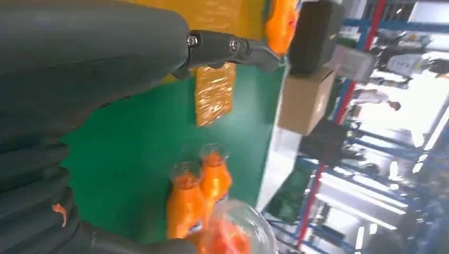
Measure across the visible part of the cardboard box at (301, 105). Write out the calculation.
Actual size ≈ 20.8 cm
Edges: (294, 131), (310, 75)
Apparent size = √((310 − 294)² + (131 − 75)²) = 58 px
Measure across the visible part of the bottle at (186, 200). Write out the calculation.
Actual size ≈ 6.8 cm
Edges: (168, 200), (204, 200)
Apparent size = 204 − 168 = 36 px
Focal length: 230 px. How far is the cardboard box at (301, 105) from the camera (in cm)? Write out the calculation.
Distance = focal length × actual size / apparent size = 230 × 20.8 / 58 = 82.5 cm
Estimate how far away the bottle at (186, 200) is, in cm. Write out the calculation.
Distance = focal length × actual size / apparent size = 230 × 6.8 / 36 = 43.4 cm
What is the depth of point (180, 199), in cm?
40.3
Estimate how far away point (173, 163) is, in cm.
42.2
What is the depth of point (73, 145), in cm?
25.7
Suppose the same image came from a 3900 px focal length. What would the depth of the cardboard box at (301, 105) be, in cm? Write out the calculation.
Distance = focal length × actual size / apparent size = 3900 × 20.8 / 58 = 1398.6 cm
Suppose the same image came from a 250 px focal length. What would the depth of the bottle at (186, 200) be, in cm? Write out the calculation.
Distance = focal length × actual size / apparent size = 250 × 6.8 / 36 = 47.2 cm
